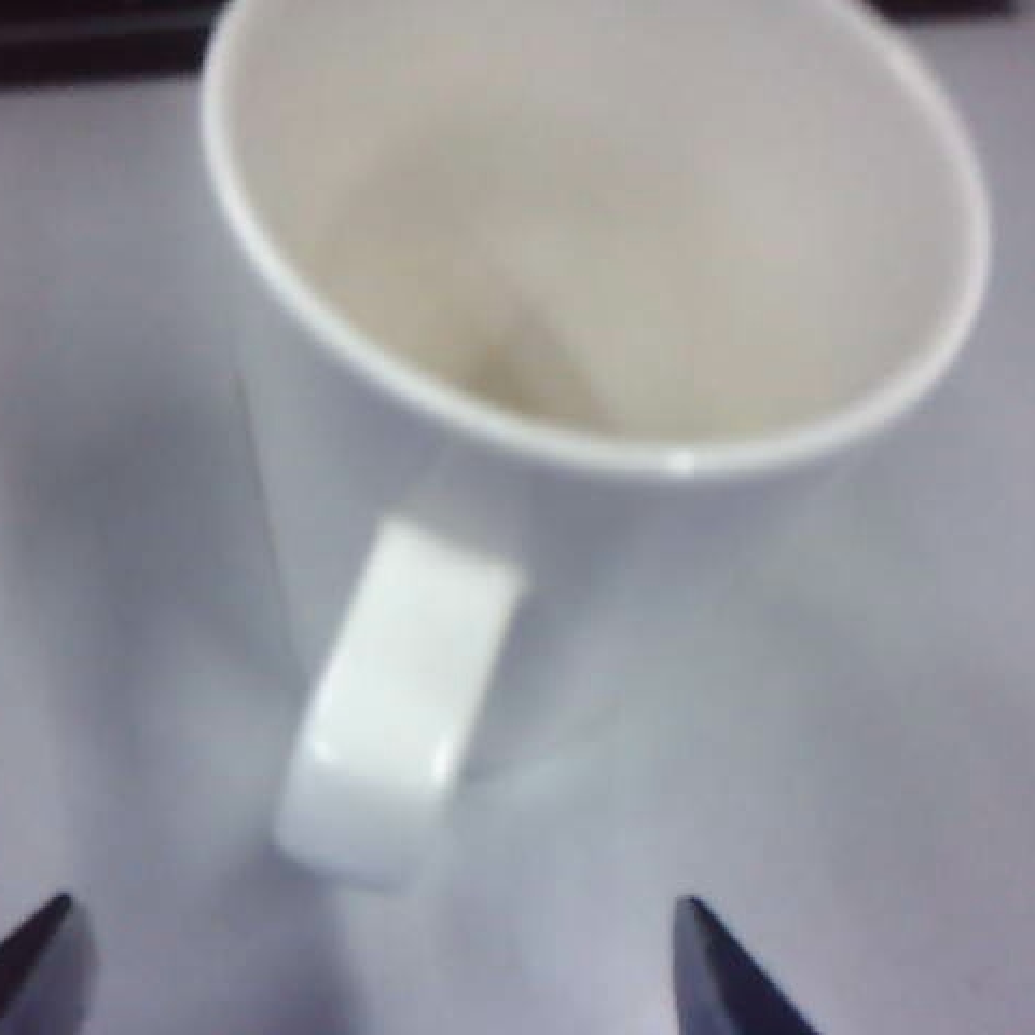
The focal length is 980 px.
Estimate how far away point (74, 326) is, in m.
0.23
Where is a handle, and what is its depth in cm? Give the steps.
Pixel: (432, 609)
Endpoints: (336, 873), (453, 542)
Size in the image = √((453 - 336)² + (873 - 542)²) = 351 px
Real size ≈ 3.4 cm
Depth = focal length · real size / size in the image = 980 · 3.4 / 351 = 9.5 cm
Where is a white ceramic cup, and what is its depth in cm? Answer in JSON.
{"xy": [594, 268], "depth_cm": 15.6}
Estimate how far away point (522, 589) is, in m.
0.10
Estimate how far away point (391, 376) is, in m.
0.08
